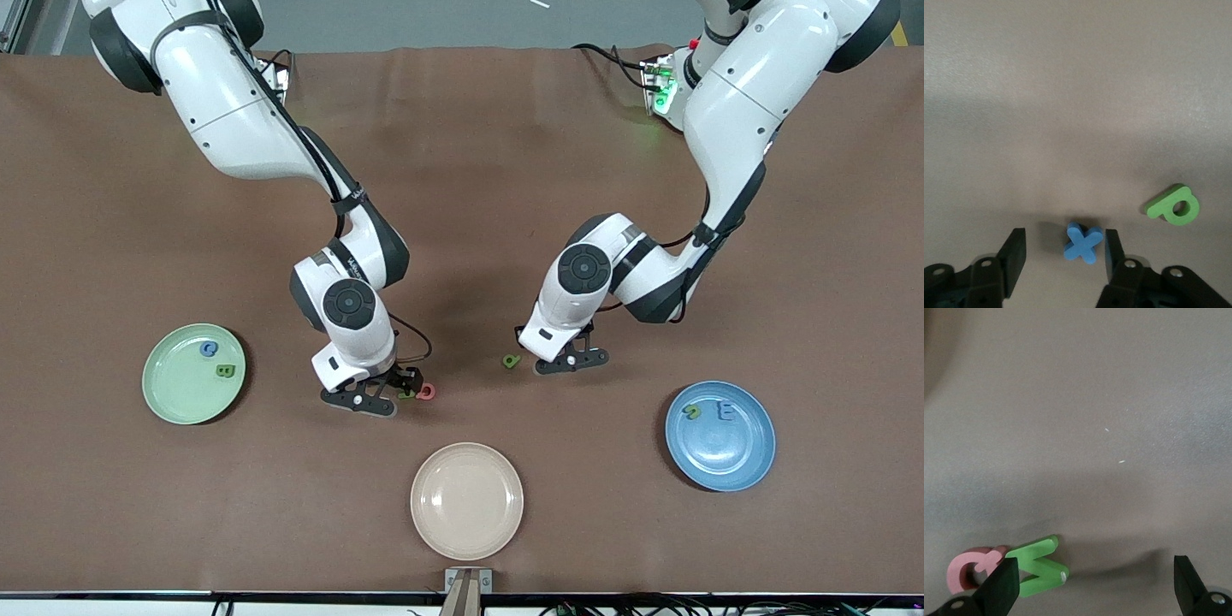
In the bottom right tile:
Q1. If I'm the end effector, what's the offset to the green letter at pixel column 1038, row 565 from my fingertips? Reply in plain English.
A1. Approximately 0.035 m to the left, 0.001 m down and 0.004 m back.

